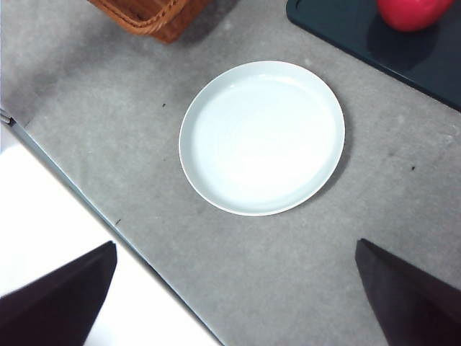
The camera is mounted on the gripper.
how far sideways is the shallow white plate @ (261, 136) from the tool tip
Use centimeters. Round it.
right: 3 centimeters

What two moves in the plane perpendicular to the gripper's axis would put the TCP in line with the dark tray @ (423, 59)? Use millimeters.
right: 203 millimeters / up: 58 millimeters

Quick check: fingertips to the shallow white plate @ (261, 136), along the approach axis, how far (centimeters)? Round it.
around 26 centimeters

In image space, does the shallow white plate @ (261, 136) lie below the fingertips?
no

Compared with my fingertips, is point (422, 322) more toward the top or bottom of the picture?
bottom

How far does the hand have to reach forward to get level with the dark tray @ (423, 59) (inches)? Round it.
around 11 inches

